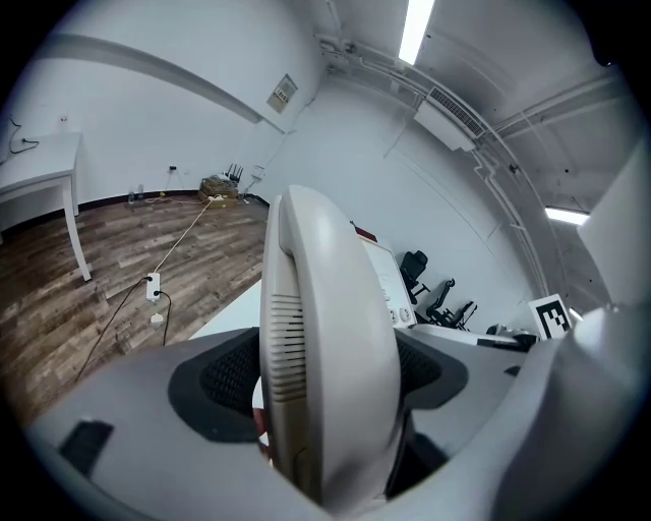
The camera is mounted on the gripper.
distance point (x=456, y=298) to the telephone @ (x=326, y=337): 3.85 meters
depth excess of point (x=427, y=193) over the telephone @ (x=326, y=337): 2.17 meters
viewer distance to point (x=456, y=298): 2.61 meters
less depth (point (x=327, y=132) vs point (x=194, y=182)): point (x=194, y=182)
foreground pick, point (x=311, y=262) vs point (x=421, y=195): point (x=311, y=262)
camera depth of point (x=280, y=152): 2.46 meters
